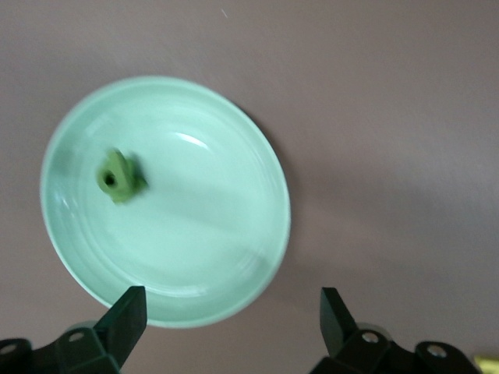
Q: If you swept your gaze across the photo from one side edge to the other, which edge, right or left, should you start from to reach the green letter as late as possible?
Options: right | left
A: right
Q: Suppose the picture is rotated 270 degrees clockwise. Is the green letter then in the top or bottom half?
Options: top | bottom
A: bottom
